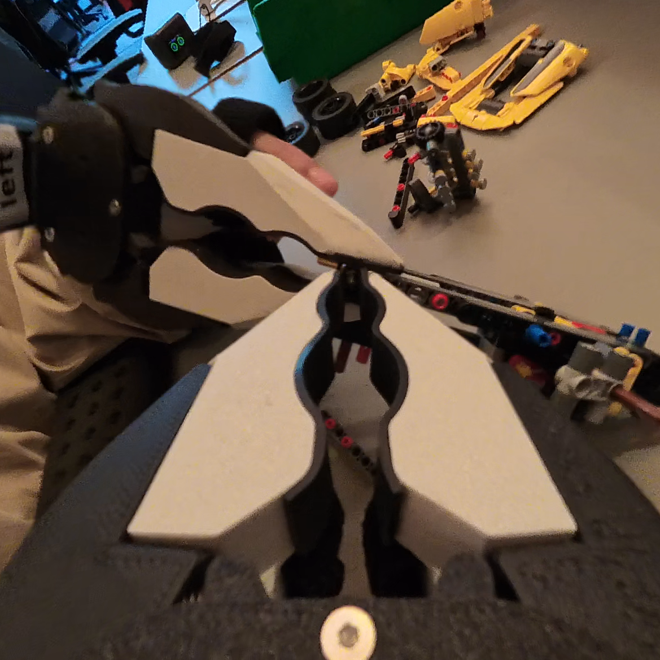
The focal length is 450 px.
Prompt: how far the long black brick chassis at (536,330) from the small engine-like sub-assembly at (445,163)
In mm, please.
Response: About 176mm

Prompt: Quick one: the small engine-like sub-assembly at (445,163) or the long black brick chassis at (536,330), which is farther out from the camera?
Response: The small engine-like sub-assembly

Prompt: Check: the spot at (399,324) nearer than 160mm to camera? (Y/N)
Response: Y

